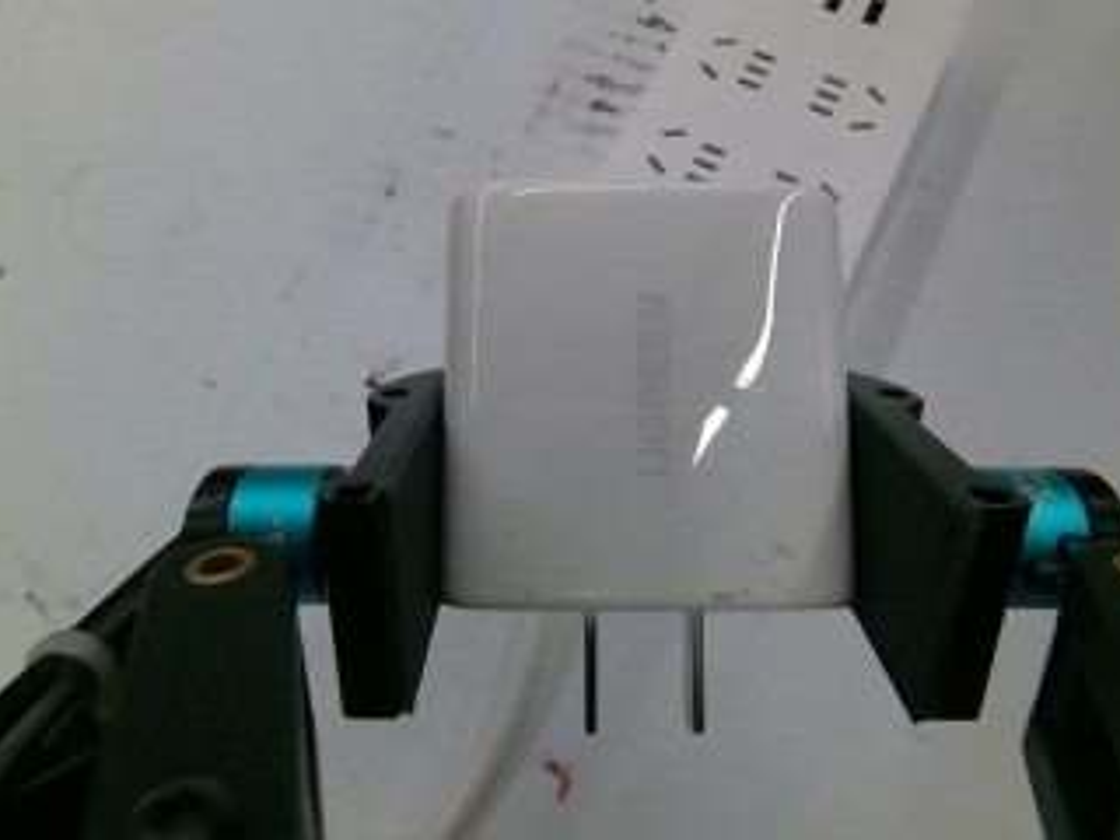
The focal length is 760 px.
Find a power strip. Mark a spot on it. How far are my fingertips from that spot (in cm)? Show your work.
Where the fingertips would meet: pixel (632, 470), depth ~ 11.4 cm
Power strip: pixel (778, 85), depth ~ 25.2 cm
Ahead = object depth - fingertip depth = 25.2 - 11.4 = 13.8 cm
Right of the fingertips ~ 6.1 cm
Down from the fingertips ~ -11.9 cm
Straight-line distance = sqrt(ahead**2 + right**2 + down**2) = sqrt(13.8**2 + 6.1**2 + (-11.9)**2) = 19.2 cm
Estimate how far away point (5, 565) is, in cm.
24.5
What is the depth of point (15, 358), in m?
0.270
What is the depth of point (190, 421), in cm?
25.7
